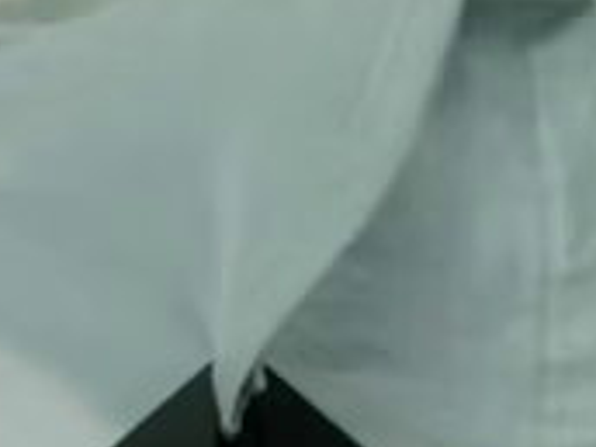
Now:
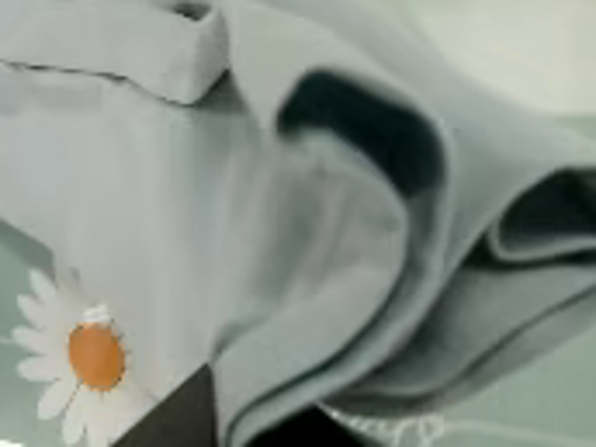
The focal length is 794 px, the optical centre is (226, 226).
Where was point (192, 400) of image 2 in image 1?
on the gripper
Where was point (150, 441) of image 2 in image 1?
on the gripper
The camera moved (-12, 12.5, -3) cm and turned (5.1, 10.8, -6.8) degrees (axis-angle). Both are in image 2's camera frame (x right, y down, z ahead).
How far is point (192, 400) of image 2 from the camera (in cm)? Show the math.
Same point in image 1: it moves with the camera, so can't triangulate
Estimated depth ≈ 16.5 cm
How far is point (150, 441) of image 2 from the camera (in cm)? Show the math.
Same point in image 1: it moves with the camera, so can't triangulate
Estimated depth ≈ 14.3 cm
